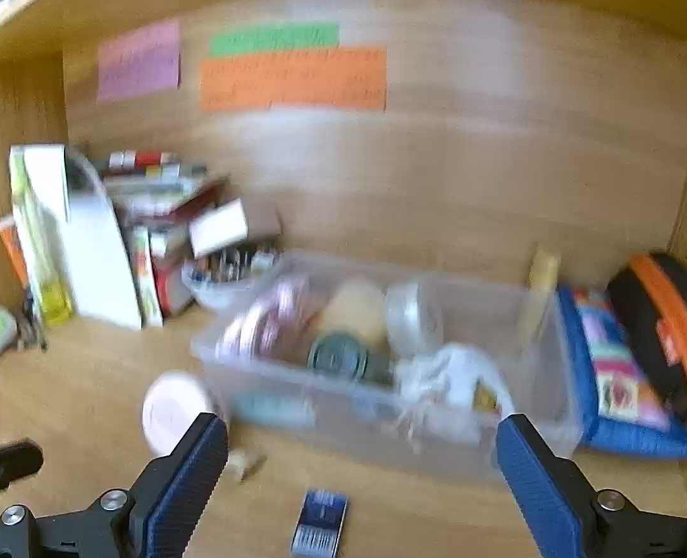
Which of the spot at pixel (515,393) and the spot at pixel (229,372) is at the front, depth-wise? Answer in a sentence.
Between the spot at pixel (515,393) and the spot at pixel (229,372), the one closer to the camera is the spot at pixel (229,372).
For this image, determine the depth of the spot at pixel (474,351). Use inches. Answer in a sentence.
The photo places the spot at pixel (474,351) at a depth of 11.6 inches.
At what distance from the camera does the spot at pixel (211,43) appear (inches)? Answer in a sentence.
The camera sees the spot at pixel (211,43) at a depth of 14.0 inches.
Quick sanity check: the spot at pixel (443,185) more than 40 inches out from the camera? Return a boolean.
false
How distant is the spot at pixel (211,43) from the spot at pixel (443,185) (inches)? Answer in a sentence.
The segment joining the spot at pixel (443,185) and the spot at pixel (211,43) has a length of 11.5 inches.
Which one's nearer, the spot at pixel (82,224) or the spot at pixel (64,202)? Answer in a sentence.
Out of the spot at pixel (82,224) and the spot at pixel (64,202), closest to the camera is the spot at pixel (64,202).
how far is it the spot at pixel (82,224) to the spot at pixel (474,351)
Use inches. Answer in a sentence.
A string stretched from the spot at pixel (82,224) to the spot at pixel (474,351) would measure 16.1 inches.
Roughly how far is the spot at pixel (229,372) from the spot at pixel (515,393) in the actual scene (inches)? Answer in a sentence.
distance from the spot at pixel (229,372) to the spot at pixel (515,393) is roughly 9.1 inches
